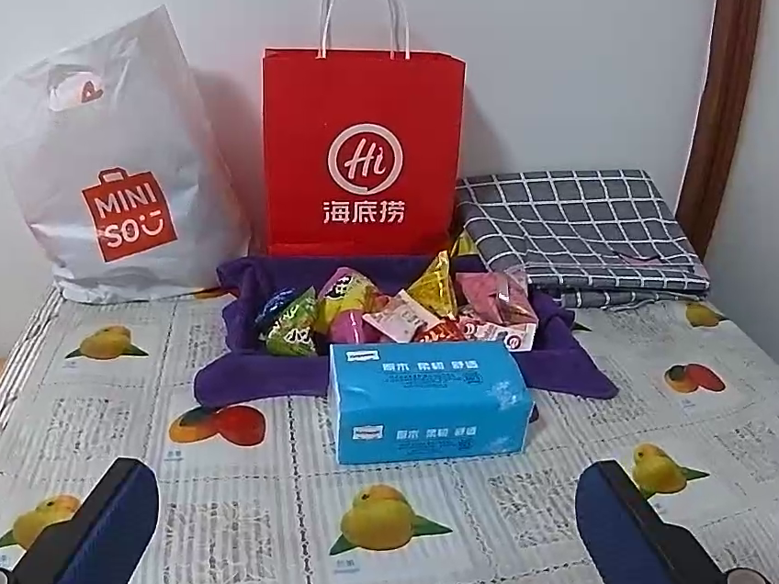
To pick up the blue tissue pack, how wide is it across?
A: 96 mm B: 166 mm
A
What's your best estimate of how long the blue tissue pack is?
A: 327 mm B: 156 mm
B
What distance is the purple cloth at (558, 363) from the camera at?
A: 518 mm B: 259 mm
A
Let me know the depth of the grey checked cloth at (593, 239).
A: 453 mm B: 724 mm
B
